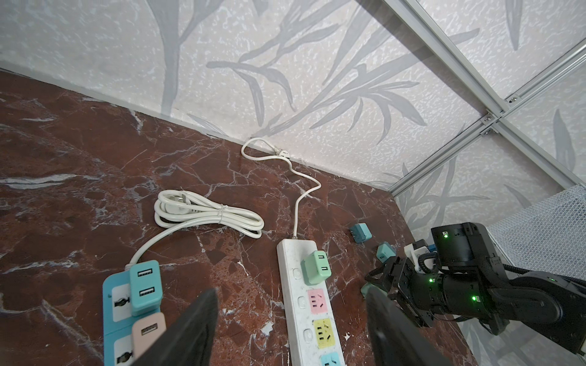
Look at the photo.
1. To stop the blue power strip from being pushed sideways into the green plug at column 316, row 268, which side of the blue power strip should a stopper go on, left or right, as the camera sees it?
A: right
B: left
A
2. Measured horizontally, which is nearer the left border of the photo: the blue power strip or the green plug?
A: the blue power strip
B: the green plug
A
